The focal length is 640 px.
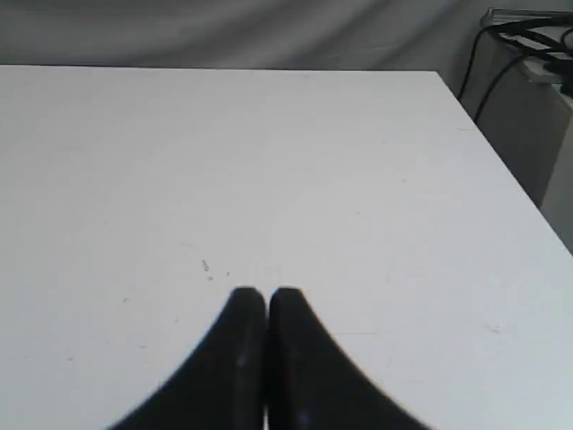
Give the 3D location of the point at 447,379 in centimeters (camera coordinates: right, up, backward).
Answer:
(9.0, -9.2, -36.7)

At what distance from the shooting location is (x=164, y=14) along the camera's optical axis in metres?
1.274

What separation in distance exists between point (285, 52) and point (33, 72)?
763 mm

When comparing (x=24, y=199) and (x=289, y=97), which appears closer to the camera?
(x=24, y=199)

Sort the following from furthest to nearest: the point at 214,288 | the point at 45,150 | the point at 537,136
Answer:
the point at 537,136, the point at 45,150, the point at 214,288

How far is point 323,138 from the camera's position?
598mm

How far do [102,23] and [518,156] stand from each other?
863 mm

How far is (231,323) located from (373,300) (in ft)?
1.066

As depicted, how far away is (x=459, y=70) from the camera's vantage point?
4.843ft

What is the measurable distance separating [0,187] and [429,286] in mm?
331

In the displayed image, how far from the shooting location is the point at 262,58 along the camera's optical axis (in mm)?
1362

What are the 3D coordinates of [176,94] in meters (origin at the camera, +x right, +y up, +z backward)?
(-0.115, 0.126, -0.658)

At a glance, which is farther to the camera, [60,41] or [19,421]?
[60,41]

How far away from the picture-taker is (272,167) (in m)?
0.544

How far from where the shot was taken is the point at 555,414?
0.353 m

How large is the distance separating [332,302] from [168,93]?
1.123ft

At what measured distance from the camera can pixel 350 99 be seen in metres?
0.675

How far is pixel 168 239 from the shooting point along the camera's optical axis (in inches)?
17.78

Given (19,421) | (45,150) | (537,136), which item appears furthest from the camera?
(537,136)

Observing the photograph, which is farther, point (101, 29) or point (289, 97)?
point (101, 29)

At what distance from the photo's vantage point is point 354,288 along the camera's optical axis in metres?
0.424

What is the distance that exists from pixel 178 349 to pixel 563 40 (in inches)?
46.70

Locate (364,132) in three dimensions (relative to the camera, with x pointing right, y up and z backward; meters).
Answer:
(0.076, 0.080, -0.613)
